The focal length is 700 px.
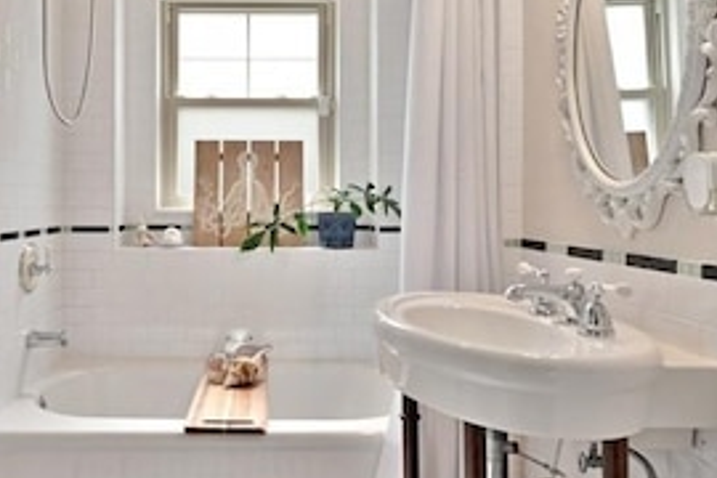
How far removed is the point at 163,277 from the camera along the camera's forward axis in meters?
2.85

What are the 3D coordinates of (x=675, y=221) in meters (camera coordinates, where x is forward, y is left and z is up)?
(1.51, -0.62, 0.03)

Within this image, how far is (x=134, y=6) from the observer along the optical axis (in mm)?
2969

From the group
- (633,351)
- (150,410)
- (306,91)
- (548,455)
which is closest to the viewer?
(633,351)

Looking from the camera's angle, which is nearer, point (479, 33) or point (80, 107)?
point (479, 33)

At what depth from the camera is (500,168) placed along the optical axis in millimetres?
2205

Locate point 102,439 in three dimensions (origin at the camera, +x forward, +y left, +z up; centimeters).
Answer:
(196, 77, -59)

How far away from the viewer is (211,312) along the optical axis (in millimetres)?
2879

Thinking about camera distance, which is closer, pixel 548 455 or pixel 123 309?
pixel 548 455

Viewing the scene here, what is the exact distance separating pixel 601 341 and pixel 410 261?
0.85m

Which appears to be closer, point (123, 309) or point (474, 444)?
point (474, 444)

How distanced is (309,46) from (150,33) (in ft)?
2.38

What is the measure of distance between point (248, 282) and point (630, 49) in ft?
5.74

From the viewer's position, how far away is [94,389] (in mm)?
2602

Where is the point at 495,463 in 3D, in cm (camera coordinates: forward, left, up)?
(152, -27, -47)

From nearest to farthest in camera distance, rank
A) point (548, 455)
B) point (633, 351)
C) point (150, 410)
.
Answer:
point (633, 351) → point (548, 455) → point (150, 410)

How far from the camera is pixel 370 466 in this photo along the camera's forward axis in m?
2.09

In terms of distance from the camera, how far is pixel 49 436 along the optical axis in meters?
1.94

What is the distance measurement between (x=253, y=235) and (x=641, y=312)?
1.65 metres

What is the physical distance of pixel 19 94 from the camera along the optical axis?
229 centimetres

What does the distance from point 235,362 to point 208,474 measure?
0.56m

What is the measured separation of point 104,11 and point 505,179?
1.75 metres

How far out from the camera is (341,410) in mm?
2840
